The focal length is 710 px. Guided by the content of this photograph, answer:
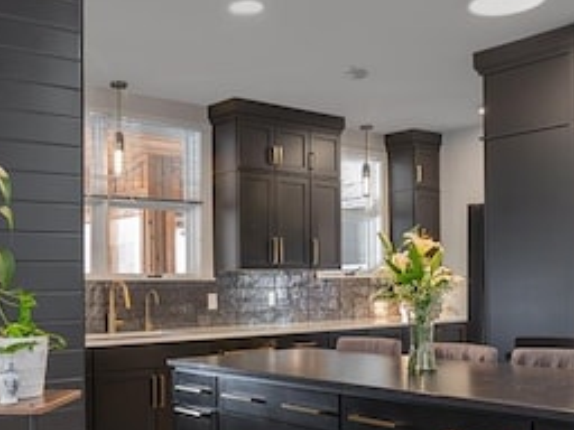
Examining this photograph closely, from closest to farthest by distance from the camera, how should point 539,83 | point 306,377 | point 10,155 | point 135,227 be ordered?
1. point 10,155
2. point 306,377
3. point 539,83
4. point 135,227

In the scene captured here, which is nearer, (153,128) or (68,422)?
(68,422)

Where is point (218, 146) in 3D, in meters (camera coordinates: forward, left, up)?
(5.97, 0.59, 0.56)

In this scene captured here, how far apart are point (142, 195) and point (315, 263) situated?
1646 mm

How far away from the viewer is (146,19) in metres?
4.03

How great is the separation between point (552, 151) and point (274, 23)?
5.98 ft

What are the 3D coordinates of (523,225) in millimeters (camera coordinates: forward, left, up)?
(4598, -1446, -81)

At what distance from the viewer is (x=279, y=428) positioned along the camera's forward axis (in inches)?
114

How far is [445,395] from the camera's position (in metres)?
2.32

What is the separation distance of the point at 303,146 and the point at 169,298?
179 cm

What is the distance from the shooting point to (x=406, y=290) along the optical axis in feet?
9.96

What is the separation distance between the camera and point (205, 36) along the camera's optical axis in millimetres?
4347

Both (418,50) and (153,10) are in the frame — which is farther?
(418,50)

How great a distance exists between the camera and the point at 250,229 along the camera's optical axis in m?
5.79

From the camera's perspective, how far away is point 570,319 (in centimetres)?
434

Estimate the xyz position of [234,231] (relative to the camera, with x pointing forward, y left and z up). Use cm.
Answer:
(574, 44, -15)

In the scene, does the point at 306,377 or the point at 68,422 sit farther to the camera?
the point at 306,377

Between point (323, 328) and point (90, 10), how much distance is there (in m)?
3.32

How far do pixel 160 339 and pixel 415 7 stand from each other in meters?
2.62

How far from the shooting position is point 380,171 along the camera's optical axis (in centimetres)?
741

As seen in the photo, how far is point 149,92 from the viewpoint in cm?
550

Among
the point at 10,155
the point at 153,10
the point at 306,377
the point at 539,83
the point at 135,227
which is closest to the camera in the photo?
the point at 10,155

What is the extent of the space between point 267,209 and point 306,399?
3.23m
